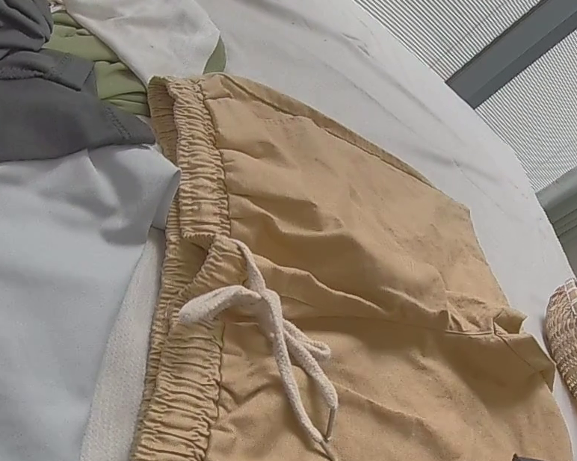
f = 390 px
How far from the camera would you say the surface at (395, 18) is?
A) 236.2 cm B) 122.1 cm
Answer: B) 122.1 cm
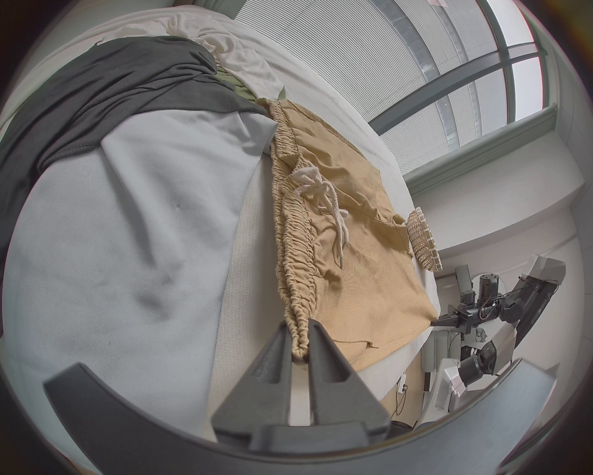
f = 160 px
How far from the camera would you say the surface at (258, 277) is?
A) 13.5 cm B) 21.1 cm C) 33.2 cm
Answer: A) 13.5 cm
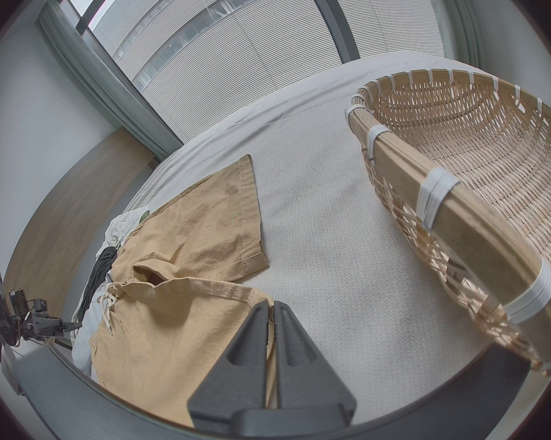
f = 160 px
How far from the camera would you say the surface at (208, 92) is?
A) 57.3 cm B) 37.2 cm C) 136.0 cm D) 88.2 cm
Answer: D) 88.2 cm
